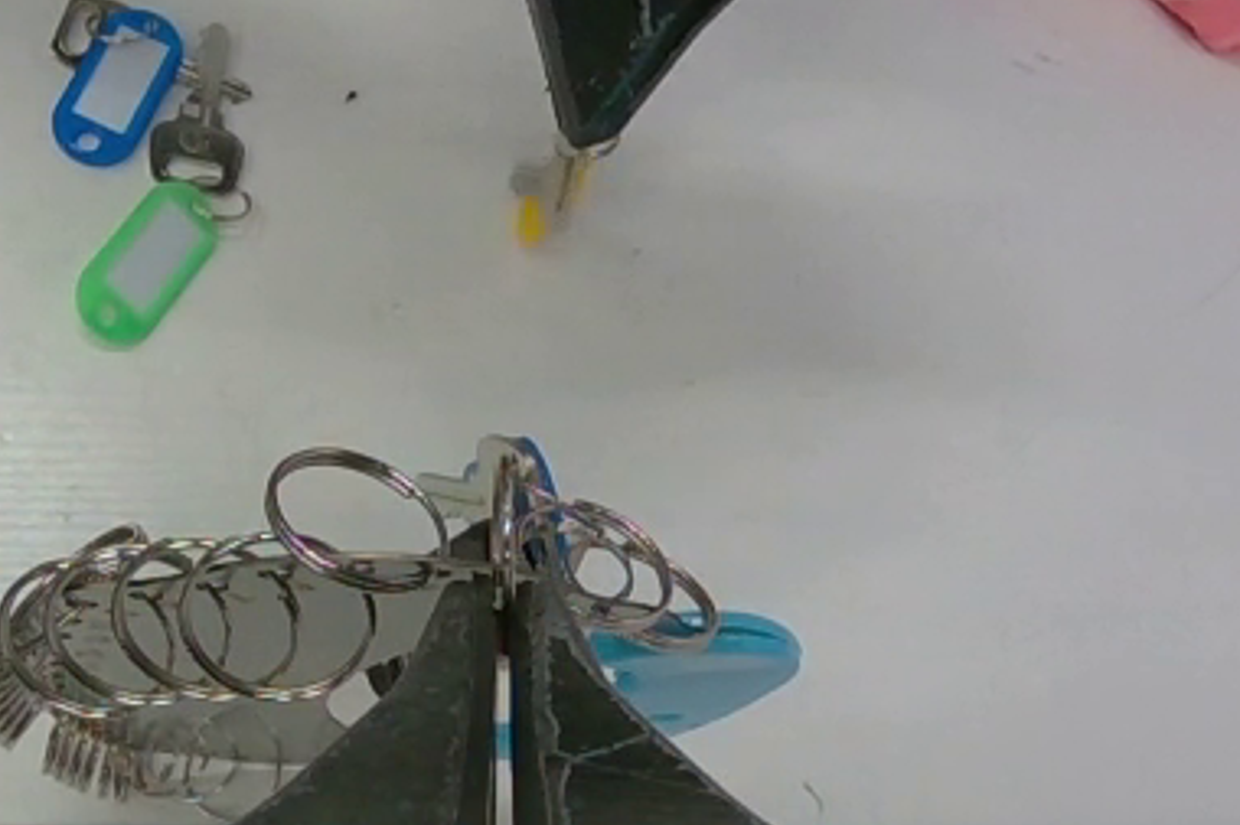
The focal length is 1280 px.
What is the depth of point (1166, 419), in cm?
45.2
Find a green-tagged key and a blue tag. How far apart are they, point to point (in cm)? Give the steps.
Green-tagged key: pixel (168, 242), depth ≈ 32.5 cm
Blue tag: pixel (128, 66), depth ≈ 33.8 cm
Difference across the image ≈ 5.1 cm
Depth difference = 33.8 − 32.5 = 1.3 cm
Distance = √(difference across the image² + depth difference²) = √(5.1² + 1.3²) = 5.3 cm
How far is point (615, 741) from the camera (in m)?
0.10
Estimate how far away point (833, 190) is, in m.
0.43
